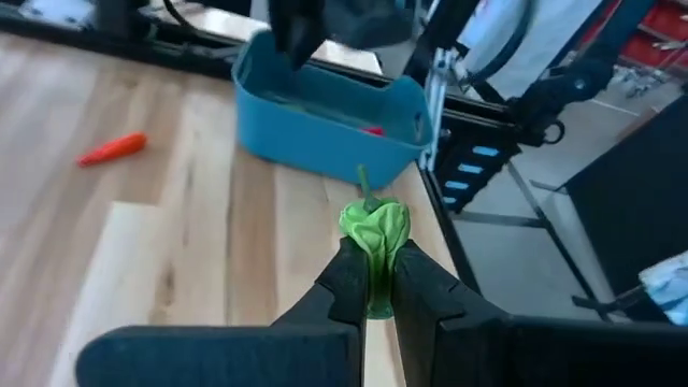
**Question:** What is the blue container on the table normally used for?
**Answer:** It is normally used for holding or storing things.

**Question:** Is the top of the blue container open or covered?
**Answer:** The top of the blue container is open.

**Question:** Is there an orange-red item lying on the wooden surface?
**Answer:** Yes, there is.

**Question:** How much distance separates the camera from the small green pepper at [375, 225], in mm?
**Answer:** 102

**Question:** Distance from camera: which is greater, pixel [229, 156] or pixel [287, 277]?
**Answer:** pixel [229, 156]

